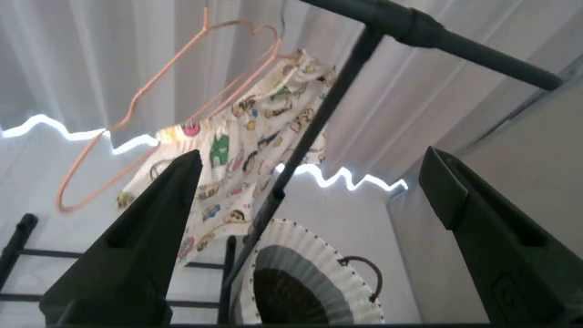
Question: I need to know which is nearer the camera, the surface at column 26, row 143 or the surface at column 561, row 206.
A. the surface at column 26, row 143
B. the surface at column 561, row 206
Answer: B.

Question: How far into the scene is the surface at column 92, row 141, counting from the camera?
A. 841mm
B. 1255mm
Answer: B.

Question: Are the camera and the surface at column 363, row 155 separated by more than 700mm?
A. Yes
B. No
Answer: A.

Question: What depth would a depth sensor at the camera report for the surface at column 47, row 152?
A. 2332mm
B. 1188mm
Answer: B.

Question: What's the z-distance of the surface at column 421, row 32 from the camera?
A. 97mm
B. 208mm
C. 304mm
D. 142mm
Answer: C.

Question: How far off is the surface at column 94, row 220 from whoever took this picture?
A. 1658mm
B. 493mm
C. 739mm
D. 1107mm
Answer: D.

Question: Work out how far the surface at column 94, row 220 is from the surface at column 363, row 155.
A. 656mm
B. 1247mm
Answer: B.

